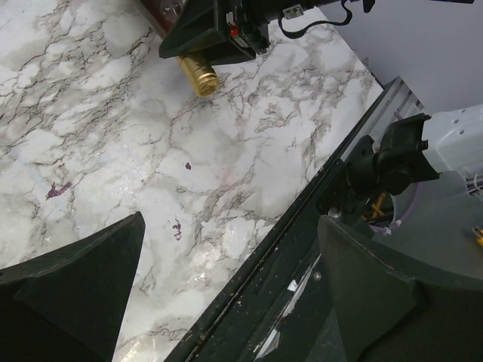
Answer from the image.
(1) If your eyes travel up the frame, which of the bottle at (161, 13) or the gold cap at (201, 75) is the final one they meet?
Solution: the bottle
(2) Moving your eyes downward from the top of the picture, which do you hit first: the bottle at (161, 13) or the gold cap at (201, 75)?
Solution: the bottle
